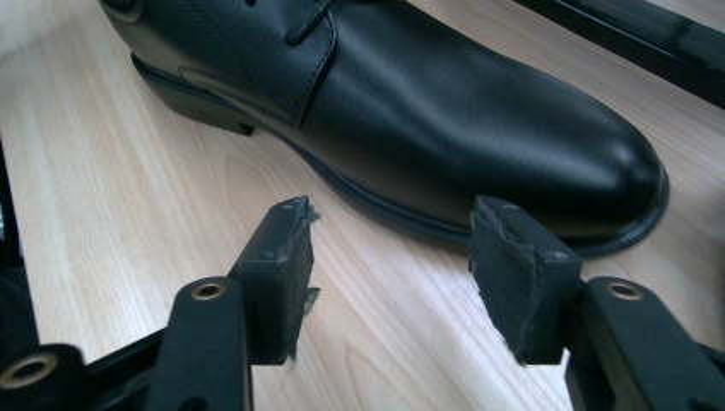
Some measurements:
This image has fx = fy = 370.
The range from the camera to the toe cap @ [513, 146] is 11.8 cm.
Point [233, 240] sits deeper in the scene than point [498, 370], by 4.6 cm.
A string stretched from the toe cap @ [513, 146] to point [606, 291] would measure 6.3 cm.
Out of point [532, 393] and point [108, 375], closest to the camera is point [108, 375].
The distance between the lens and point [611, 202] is 13.3 cm.
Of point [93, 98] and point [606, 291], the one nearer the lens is point [606, 291].
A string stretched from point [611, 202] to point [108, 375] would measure 15.3 cm.
